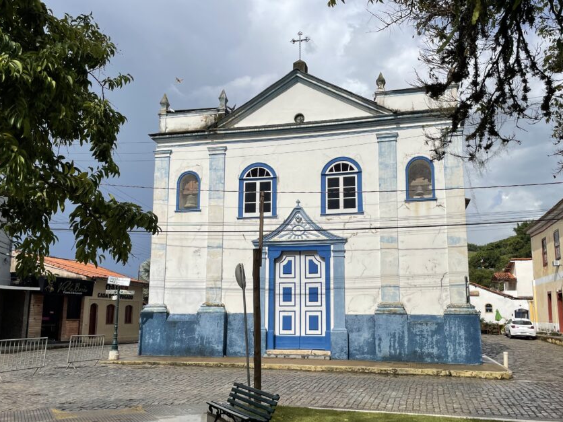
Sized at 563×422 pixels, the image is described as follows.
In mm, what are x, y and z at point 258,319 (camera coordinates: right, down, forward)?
(-426, 1994, 9785)

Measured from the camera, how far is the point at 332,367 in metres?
14.6

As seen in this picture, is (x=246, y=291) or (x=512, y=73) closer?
(x=512, y=73)

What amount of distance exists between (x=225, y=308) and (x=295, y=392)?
683 centimetres

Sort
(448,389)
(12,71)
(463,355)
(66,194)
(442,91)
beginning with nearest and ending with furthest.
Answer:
(12,71) → (66,194) → (442,91) → (448,389) → (463,355)

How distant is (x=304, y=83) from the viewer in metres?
18.3

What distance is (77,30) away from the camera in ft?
18.5

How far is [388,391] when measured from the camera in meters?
11.3

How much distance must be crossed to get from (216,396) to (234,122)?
35.4 feet

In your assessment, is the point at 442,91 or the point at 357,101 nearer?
the point at 442,91

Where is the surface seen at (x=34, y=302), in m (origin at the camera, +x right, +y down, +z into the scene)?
(-11.64, 4.32, 25.34)

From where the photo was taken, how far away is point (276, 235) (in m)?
17.7

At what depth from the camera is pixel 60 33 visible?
535cm

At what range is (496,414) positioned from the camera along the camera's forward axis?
8768 mm

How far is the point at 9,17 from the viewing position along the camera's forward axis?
180 inches

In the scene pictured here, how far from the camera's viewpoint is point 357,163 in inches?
686

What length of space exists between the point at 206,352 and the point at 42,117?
536 inches

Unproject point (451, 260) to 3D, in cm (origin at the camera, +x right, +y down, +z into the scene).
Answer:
(510, 147, 1582)

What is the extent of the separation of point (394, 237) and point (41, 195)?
12744 millimetres

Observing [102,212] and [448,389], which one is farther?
[448,389]

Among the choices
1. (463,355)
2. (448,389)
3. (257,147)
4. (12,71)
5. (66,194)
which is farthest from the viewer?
(257,147)

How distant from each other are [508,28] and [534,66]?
3.43ft

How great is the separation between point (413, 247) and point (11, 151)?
1392cm
